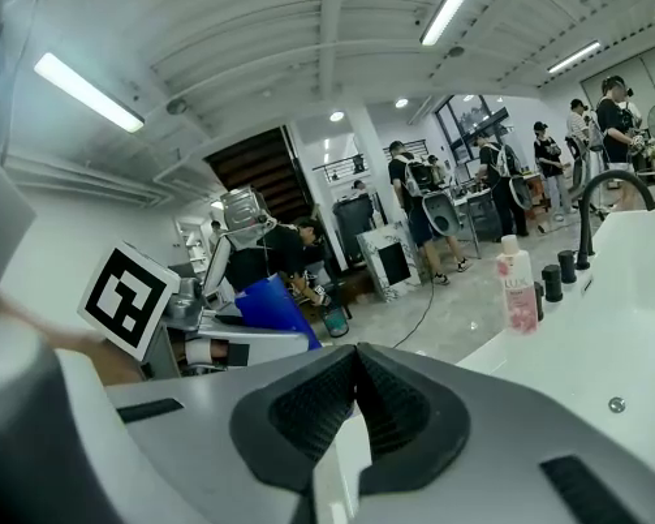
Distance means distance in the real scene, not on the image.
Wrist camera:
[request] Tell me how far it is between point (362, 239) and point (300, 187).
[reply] 1.89 m
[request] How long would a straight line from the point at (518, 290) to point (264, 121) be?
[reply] 2.88 m
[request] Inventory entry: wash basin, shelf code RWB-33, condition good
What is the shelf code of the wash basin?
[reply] RWB-33
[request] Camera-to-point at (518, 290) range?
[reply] 0.26 m
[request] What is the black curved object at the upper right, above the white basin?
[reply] It is a black faucet.
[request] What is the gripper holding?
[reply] Nothing that can be seen
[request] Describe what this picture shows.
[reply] A wide-angle view past a gripper's dark jaws shows a white sink with a bottle on its edge and several people standing or working in a bright room with a white ceiling.
